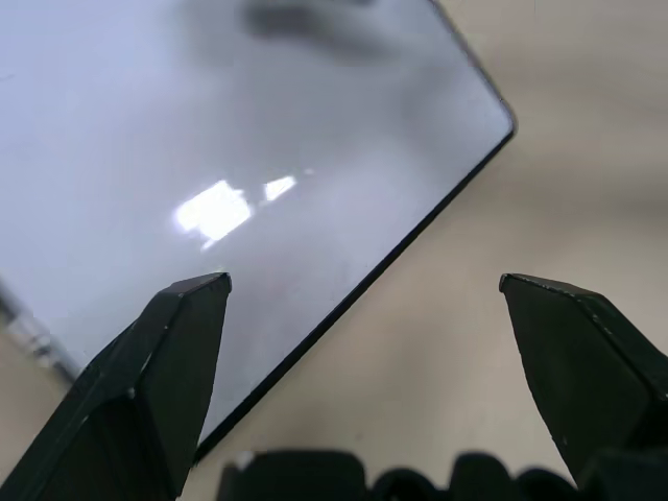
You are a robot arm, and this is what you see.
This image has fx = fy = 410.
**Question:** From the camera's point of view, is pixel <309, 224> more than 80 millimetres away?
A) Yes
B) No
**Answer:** A

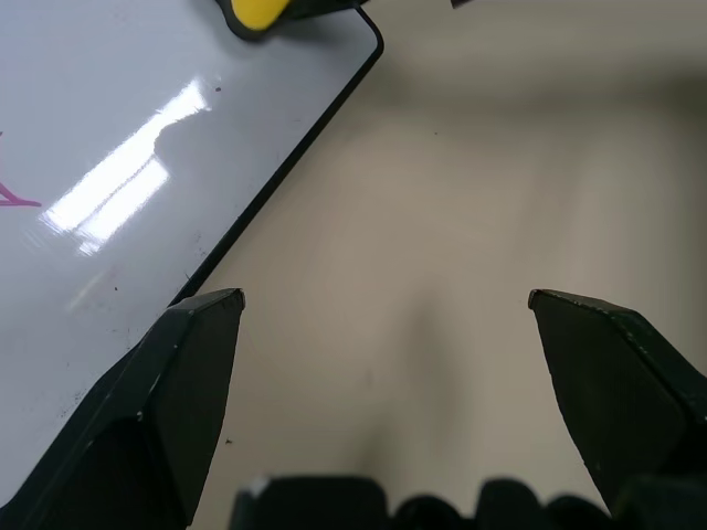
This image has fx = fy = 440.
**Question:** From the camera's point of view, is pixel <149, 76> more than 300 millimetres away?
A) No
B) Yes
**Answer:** A

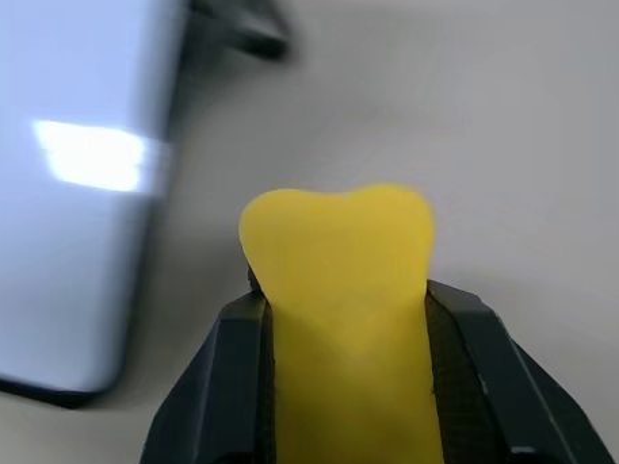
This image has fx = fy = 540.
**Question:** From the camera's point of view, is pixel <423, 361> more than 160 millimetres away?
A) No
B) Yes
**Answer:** A

